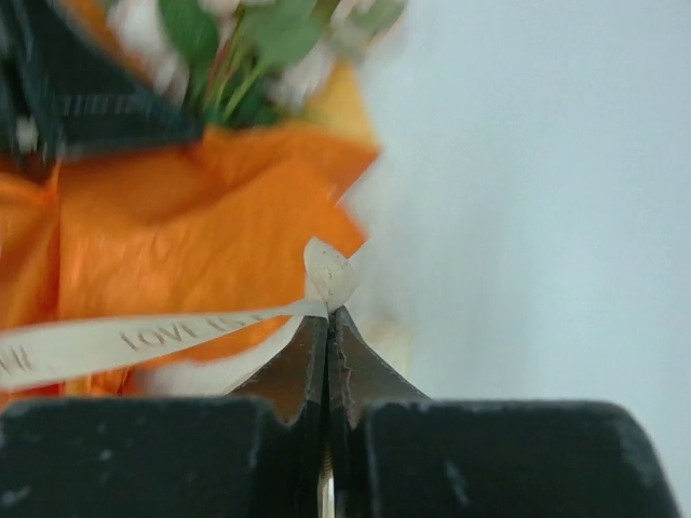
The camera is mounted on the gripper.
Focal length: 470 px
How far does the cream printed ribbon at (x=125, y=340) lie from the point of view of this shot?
0.18 m, roughly.

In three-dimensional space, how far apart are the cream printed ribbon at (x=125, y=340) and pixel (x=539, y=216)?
Looks like 0.31 m.

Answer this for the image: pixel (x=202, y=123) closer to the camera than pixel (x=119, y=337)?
no

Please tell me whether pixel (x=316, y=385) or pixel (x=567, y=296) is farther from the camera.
Pixel (x=567, y=296) is the more distant one.

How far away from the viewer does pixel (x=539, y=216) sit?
Close to 0.37 m.

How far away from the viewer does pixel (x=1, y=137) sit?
Estimated at 0.20 m.

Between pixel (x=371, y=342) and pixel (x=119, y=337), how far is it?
approx 0.17 m

